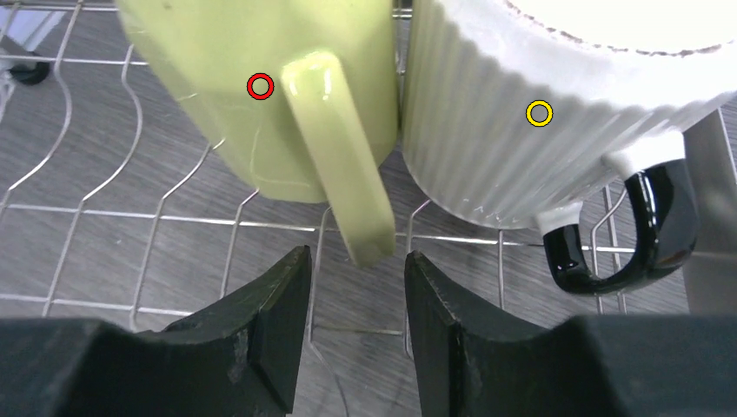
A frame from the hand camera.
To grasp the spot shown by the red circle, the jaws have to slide left.
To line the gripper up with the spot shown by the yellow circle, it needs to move 1.7 inches right.
